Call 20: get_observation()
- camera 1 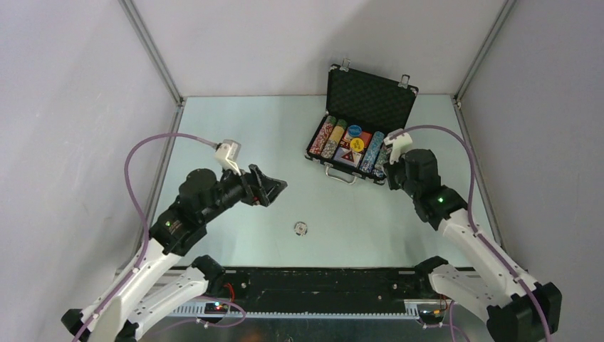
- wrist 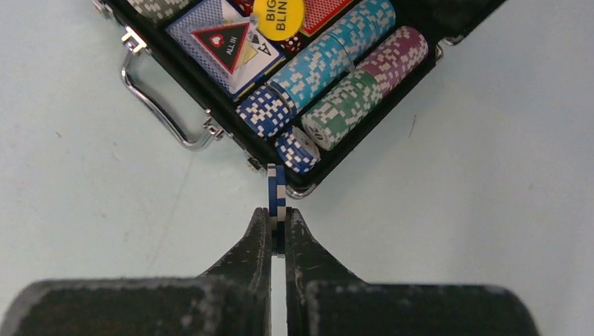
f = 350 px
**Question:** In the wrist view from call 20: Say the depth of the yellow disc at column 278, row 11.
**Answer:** 31.5 centimetres

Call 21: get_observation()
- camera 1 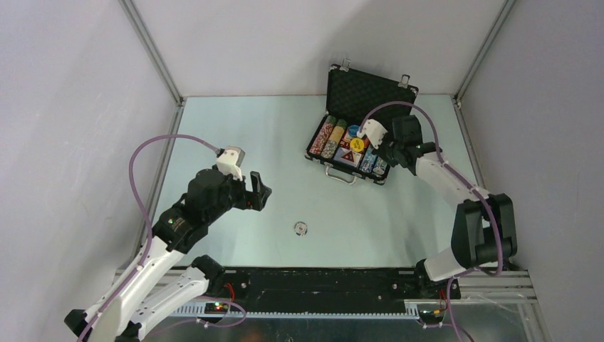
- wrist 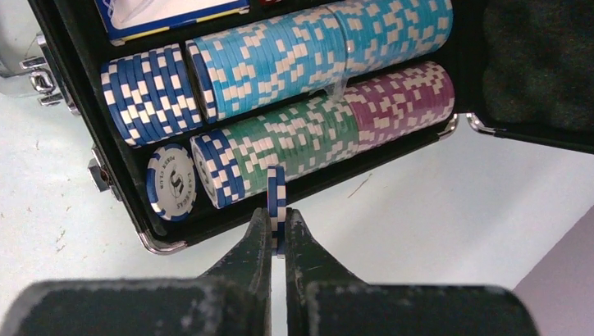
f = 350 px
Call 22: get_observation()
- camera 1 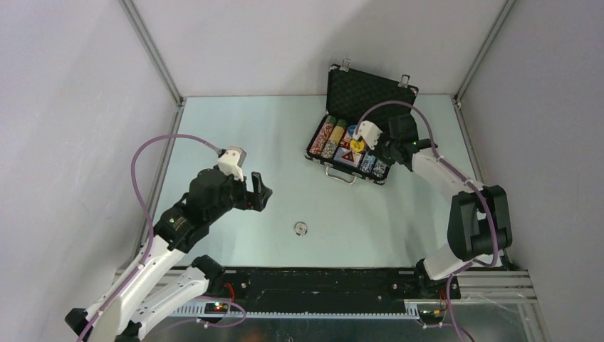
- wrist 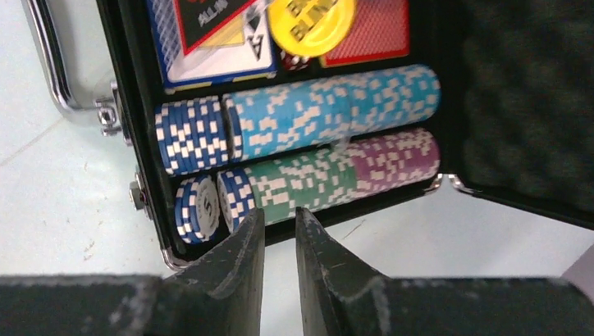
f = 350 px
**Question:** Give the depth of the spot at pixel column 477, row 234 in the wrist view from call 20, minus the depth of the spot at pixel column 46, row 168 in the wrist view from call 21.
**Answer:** 18.0 centimetres

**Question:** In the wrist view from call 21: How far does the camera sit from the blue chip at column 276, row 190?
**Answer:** 13.8 centimetres

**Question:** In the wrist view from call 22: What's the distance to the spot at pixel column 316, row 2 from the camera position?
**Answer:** 19.3 centimetres

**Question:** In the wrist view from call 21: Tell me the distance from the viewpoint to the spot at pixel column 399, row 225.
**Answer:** 29.0 centimetres

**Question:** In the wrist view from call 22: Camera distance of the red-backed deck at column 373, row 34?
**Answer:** 23.1 centimetres

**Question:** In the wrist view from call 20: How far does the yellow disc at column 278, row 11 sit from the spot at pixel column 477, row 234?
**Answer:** 28.6 centimetres

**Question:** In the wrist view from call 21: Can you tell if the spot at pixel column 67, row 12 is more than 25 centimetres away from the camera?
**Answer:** no

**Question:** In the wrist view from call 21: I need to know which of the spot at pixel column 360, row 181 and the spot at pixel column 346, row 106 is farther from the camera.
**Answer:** the spot at pixel column 360, row 181

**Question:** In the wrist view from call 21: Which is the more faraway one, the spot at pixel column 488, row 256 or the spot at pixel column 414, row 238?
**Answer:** the spot at pixel column 488, row 256

